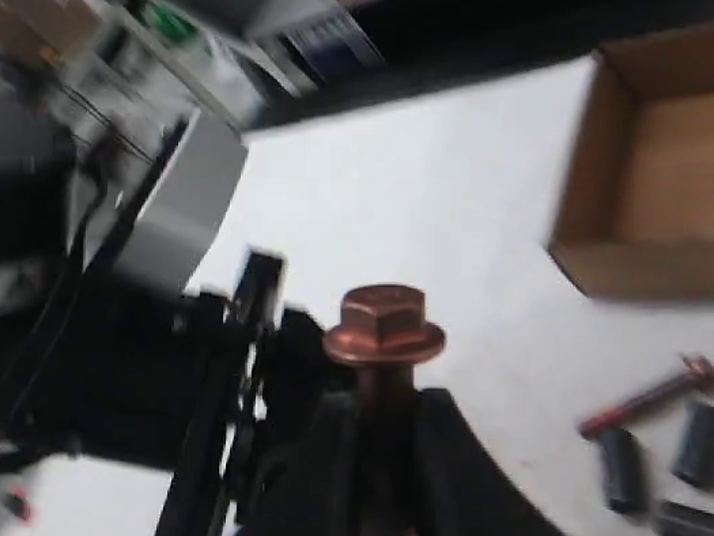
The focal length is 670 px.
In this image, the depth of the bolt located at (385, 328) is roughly 4.0 in.
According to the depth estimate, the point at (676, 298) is 14.2 in from the camera.
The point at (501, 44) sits 24.8 in from the camera.
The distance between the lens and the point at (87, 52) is 99.1 in.
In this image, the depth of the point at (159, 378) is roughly 10.3 in.
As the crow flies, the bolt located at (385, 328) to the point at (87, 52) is 108.1 in.
